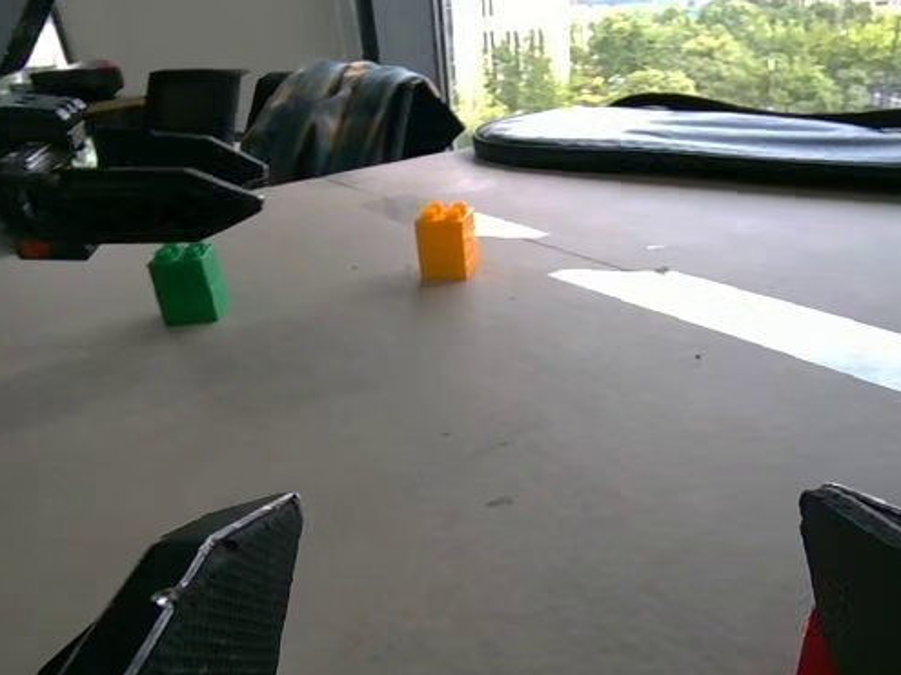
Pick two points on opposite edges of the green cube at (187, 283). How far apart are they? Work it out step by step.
Physical span ≈ 3.8 cm
Edges: (155, 291), (222, 276)
Span in pixels = sqrt((222 - 155)^2 + (291 - 276)^2) = 69 px
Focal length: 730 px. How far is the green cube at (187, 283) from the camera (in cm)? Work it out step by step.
Depth = focal length * physical span / span in pixels = 730 * 3.8 / 69 = 40.2 cm
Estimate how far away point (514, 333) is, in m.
0.37
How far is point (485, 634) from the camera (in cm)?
19.7
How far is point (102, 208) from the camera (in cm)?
30.2
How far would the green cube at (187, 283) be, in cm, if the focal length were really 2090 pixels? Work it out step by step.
Depth = focal length * physical span / span in pixels = 2090 * 3.8 / 69 = 115.1 cm
